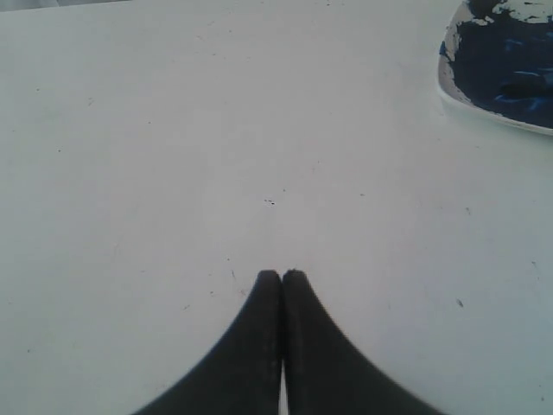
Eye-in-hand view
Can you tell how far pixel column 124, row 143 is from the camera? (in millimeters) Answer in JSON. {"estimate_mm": 410}
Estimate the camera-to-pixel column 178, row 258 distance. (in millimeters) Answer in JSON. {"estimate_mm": 304}
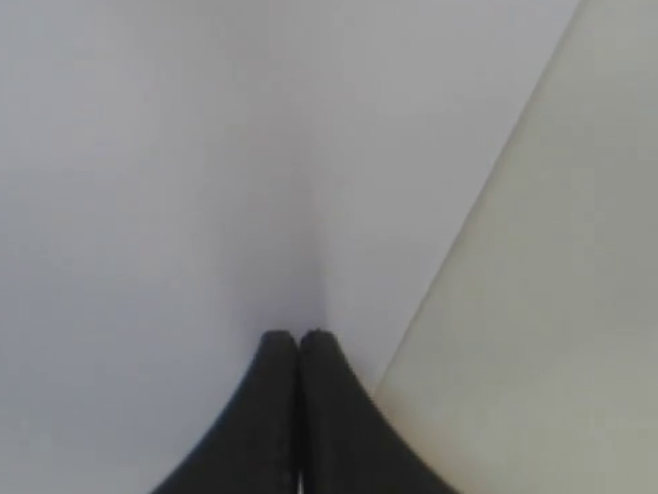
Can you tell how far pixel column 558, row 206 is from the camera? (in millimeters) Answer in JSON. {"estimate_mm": 131}
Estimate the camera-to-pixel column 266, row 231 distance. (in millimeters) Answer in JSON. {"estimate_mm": 127}
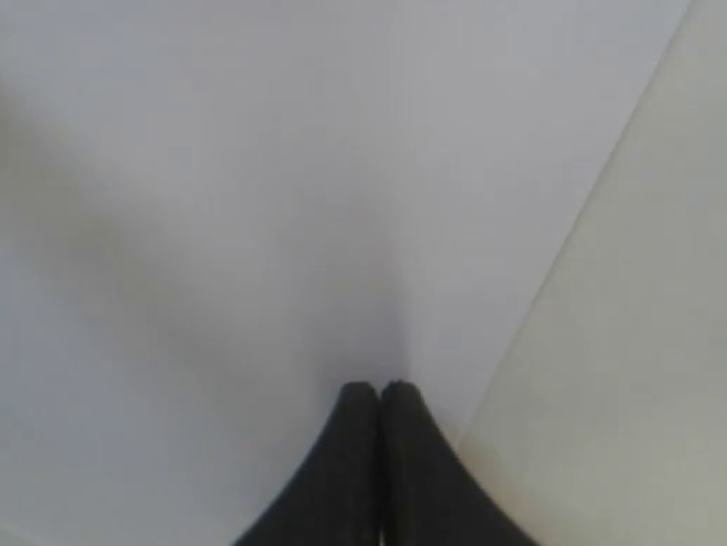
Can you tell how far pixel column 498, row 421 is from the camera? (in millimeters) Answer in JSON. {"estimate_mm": 129}
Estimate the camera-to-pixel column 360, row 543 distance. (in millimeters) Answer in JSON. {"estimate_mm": 73}
